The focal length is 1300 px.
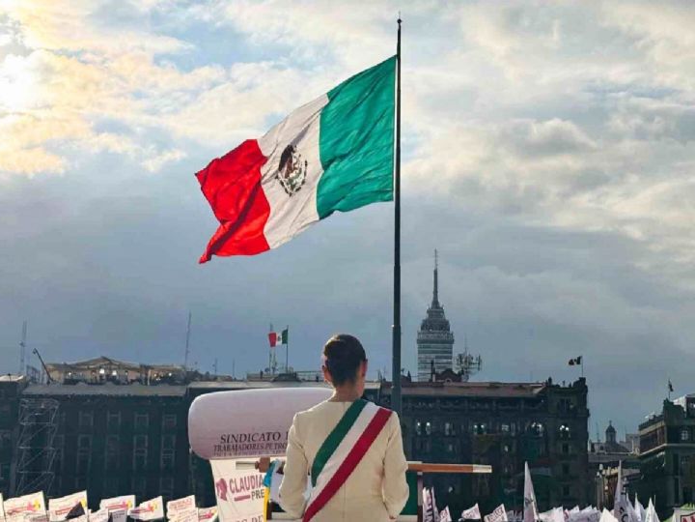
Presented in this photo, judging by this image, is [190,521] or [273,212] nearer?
[273,212]

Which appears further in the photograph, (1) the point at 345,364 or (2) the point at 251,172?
(2) the point at 251,172

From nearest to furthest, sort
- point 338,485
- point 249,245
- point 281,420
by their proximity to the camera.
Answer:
point 338,485 < point 281,420 < point 249,245

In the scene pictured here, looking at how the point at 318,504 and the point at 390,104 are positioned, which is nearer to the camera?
the point at 318,504

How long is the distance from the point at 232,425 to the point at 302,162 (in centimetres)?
554

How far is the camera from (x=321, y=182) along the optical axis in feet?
52.2

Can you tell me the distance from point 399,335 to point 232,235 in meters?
2.60

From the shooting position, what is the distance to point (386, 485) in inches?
234

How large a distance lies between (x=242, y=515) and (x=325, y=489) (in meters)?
7.17

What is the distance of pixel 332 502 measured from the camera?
5.94 metres

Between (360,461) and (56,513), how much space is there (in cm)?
5780

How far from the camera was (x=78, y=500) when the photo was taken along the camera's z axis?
58.1 meters

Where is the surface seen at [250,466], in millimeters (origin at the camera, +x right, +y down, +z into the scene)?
(-601, 1270, 8067)

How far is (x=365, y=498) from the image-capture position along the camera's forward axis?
5.91m

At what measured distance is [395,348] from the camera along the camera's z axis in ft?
47.0

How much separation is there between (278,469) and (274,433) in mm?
3381

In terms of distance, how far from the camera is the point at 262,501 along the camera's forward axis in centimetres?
1292

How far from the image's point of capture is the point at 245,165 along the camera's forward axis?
16321mm

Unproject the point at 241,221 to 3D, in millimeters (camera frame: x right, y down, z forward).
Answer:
(-1294, -479, 15954)

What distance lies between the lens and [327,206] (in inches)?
624

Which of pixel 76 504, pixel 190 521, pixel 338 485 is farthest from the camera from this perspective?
pixel 76 504

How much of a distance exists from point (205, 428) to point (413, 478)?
425 cm

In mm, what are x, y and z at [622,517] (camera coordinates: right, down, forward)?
(8348, 7790, 39675)
